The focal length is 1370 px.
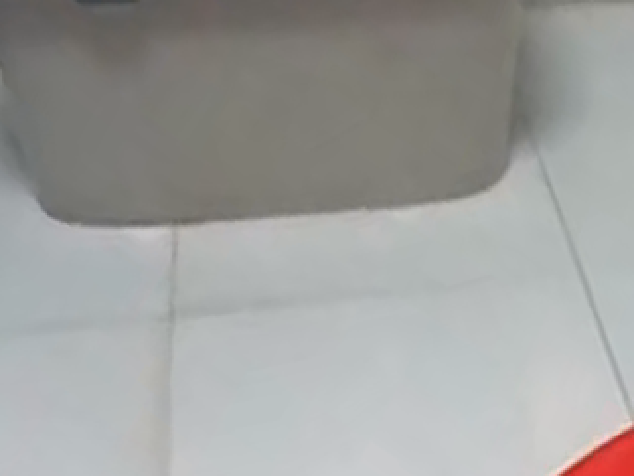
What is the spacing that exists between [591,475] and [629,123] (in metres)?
0.410

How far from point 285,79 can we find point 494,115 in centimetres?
18.0

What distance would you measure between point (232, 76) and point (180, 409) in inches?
9.33

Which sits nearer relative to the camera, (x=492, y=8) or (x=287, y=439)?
(x=287, y=439)

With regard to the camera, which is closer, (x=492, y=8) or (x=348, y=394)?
(x=348, y=394)

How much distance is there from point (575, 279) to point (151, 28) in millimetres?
354

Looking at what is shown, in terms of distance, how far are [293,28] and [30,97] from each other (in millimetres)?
210

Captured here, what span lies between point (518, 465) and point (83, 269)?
0.349 m

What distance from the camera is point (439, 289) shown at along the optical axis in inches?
39.32

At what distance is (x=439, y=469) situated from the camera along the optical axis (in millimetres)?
879

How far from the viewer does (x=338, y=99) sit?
1.012 meters

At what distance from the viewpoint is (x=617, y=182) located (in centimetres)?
105.8

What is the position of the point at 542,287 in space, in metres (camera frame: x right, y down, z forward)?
(0.163, 0.036, 0.993)

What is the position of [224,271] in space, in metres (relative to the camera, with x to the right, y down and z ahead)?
(-0.069, 0.025, 1.014)

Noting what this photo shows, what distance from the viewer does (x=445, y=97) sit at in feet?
3.414

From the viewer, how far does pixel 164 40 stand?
937mm

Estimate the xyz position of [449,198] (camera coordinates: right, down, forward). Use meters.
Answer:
(0.105, -0.031, 1.081)

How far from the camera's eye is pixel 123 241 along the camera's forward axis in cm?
102.6

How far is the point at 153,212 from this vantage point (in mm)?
1036

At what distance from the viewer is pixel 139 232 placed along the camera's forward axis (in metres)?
1.040

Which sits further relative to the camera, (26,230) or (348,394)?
(26,230)
